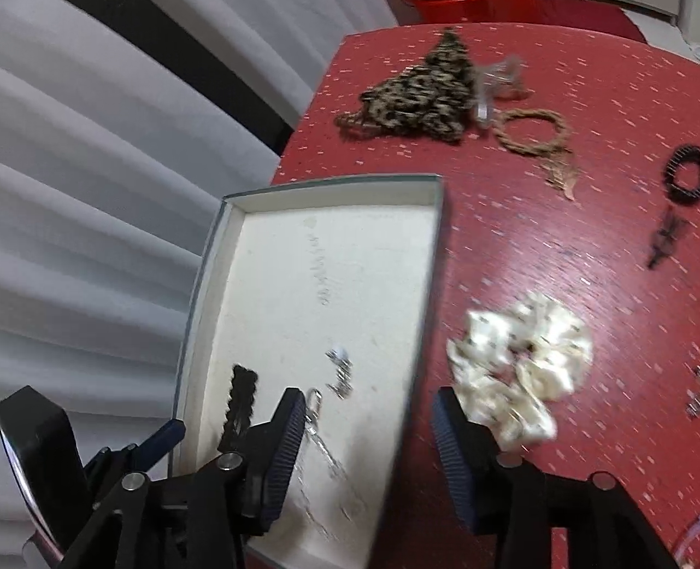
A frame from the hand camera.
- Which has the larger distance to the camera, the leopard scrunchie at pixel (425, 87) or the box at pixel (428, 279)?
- I'd go with the leopard scrunchie.
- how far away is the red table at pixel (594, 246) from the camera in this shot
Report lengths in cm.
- 17.6 centimeters or so.
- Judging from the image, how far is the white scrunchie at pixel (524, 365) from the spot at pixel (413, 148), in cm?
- Approximately 19.1 centimeters.
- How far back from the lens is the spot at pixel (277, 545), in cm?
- The spot at pixel (277, 545) sits about 20.7 centimeters away.
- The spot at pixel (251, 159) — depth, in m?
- About 0.490 meters from the camera.
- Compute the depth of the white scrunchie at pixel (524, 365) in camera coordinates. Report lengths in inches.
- 6.4 inches from the camera.
